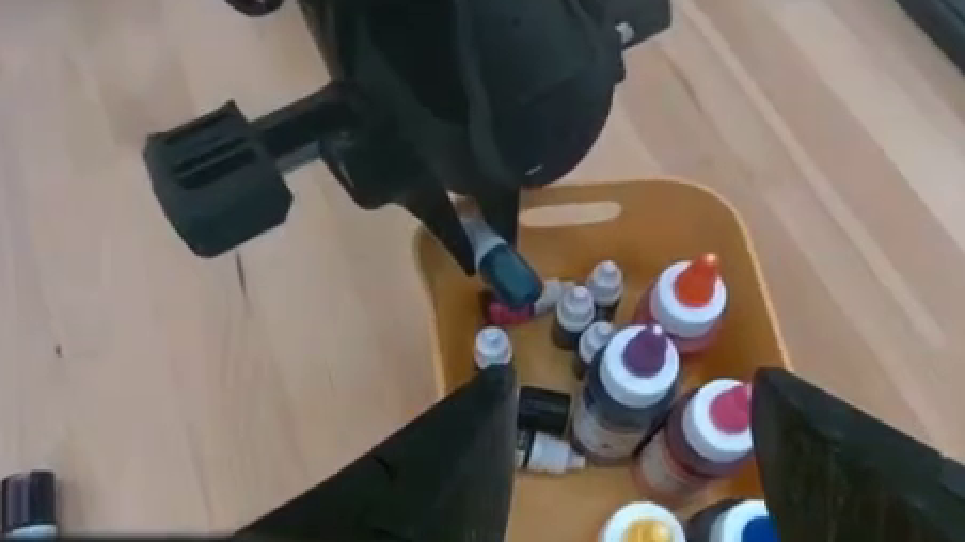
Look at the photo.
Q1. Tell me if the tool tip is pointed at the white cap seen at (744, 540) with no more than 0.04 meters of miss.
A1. no

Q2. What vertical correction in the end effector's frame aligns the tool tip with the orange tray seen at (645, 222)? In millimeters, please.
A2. down: 27 millimeters

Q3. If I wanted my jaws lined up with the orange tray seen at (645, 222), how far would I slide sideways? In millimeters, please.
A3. right: 21 millimeters

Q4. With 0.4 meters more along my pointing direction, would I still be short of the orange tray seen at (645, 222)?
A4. no

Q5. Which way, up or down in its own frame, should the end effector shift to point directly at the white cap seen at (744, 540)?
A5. down

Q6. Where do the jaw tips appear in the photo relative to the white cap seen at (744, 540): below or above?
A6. above

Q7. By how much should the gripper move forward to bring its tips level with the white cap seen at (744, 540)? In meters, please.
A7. 0.087 meters

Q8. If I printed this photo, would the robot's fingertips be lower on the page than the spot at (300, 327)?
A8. yes

